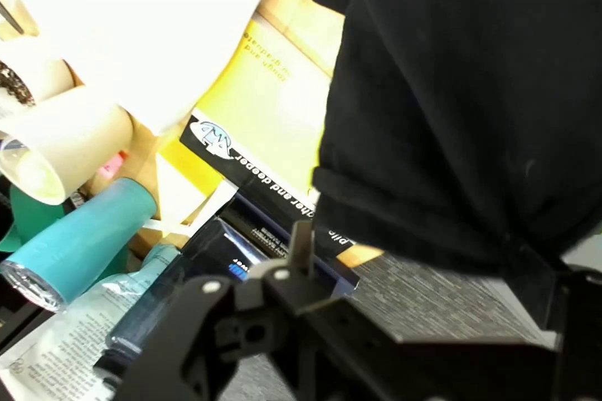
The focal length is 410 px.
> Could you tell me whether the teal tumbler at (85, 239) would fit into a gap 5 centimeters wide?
No
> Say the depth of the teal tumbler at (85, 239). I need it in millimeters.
~503 millimeters
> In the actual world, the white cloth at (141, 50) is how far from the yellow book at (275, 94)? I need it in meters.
~0.120 meters
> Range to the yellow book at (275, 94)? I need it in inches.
~15.0 inches
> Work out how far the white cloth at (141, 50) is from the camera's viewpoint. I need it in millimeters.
~357 millimeters
